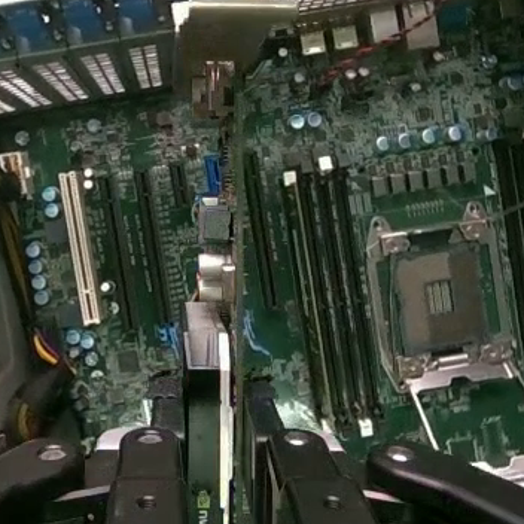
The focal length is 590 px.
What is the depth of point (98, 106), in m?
0.337
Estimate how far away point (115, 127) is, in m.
0.337
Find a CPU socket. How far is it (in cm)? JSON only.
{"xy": [436, 276], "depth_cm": 33.5}
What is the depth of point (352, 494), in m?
0.087
